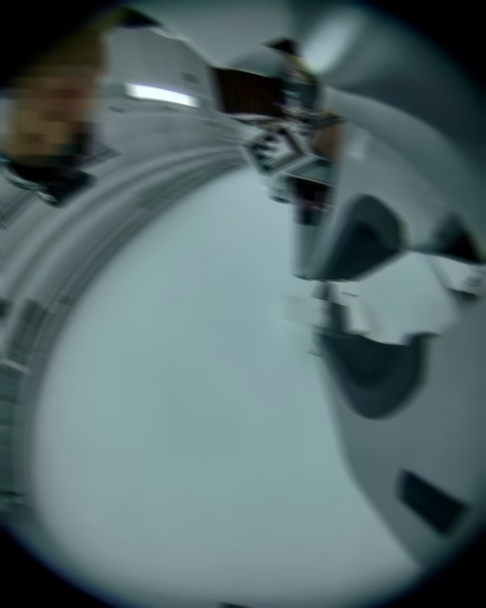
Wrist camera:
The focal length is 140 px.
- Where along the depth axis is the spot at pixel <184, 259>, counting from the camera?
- 66.1 cm
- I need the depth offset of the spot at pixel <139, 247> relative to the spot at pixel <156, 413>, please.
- 59.4 cm
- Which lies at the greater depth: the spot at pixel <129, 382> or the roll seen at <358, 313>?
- the spot at pixel <129, 382>
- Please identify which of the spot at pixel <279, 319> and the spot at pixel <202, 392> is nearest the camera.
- the spot at pixel <202, 392>
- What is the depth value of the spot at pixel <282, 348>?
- 36.1 cm
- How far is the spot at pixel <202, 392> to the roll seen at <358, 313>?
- 42.1 cm
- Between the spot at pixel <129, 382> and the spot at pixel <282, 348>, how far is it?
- 48.8 cm
